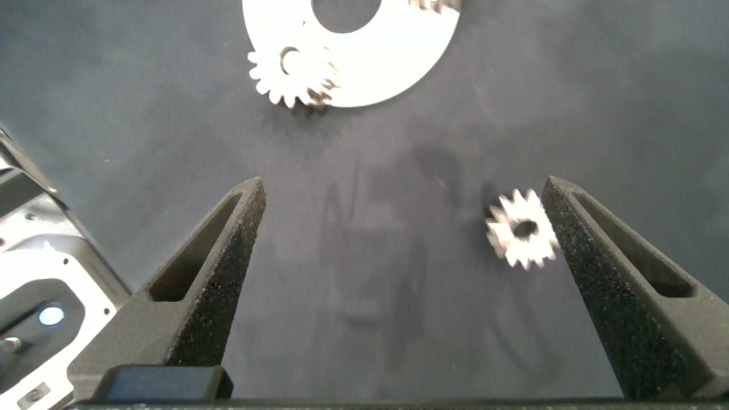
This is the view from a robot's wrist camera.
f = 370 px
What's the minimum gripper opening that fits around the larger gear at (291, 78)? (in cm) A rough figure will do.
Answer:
4
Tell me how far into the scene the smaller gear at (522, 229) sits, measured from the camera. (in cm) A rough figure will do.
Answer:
21
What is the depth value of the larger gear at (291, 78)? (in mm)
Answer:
238
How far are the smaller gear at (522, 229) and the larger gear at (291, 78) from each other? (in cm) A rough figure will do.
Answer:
17
